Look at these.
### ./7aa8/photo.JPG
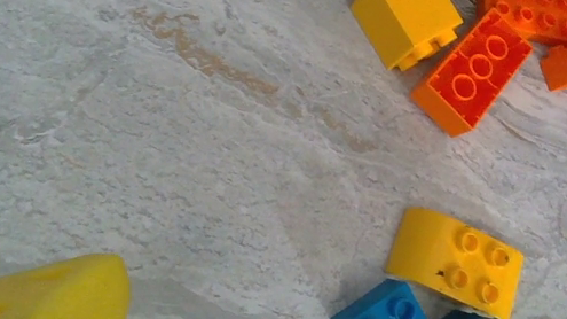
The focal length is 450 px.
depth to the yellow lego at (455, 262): 194mm
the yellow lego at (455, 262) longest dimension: 59mm
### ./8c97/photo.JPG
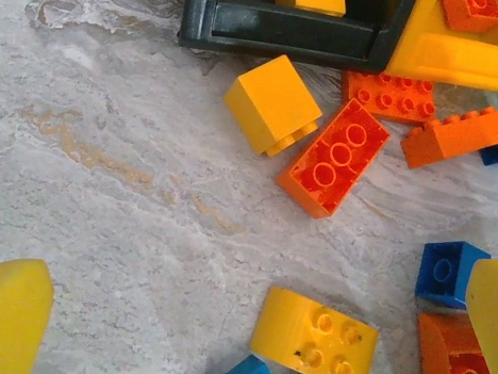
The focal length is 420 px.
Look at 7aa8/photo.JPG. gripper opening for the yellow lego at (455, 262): 31mm
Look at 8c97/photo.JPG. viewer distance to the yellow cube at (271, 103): 212mm
